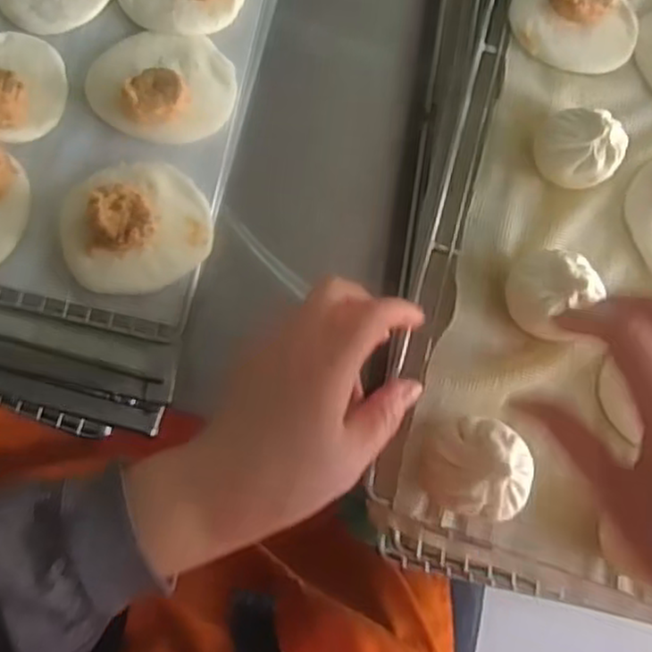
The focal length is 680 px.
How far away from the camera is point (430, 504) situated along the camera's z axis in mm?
414

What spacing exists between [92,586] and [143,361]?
0.124 metres

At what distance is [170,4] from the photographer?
1.356 ft

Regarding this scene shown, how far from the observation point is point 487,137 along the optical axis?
0.448m

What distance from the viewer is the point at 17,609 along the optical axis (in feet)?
1.009

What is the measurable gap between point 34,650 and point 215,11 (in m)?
0.365

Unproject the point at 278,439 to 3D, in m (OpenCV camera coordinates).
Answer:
(-0.026, 0.049, 0.345)

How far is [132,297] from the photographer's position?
0.401m

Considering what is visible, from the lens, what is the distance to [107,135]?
0.401 meters

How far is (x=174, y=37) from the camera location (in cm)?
41.1

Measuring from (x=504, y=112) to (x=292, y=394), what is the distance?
0.241 metres

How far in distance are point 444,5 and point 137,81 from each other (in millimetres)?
274

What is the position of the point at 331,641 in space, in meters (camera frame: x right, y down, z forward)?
(-0.003, 0.204, 0.533)

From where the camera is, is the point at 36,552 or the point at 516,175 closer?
the point at 36,552

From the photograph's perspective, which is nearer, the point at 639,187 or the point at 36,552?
the point at 36,552

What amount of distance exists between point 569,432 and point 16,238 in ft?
1.024

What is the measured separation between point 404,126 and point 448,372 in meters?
0.238

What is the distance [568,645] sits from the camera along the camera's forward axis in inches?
50.45

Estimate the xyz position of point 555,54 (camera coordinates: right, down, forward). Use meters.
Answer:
(0.154, -0.187, 0.452)

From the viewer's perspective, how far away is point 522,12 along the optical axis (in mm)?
449
